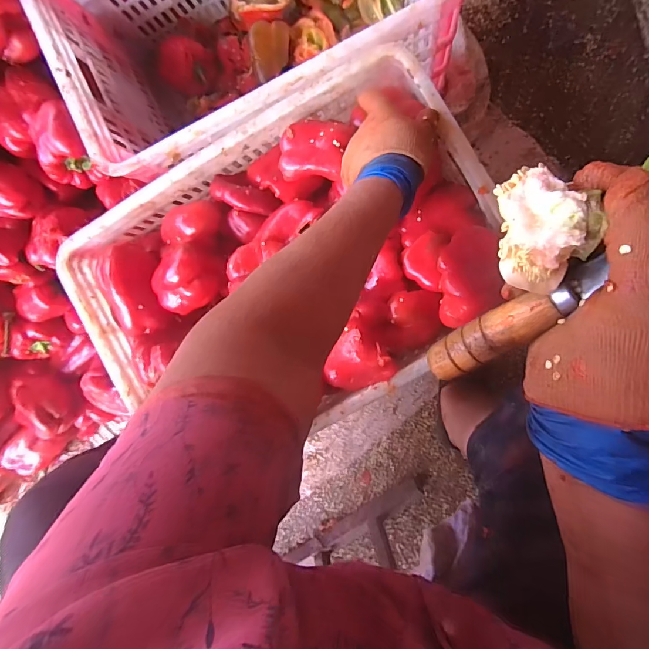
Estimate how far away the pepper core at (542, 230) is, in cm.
19.4
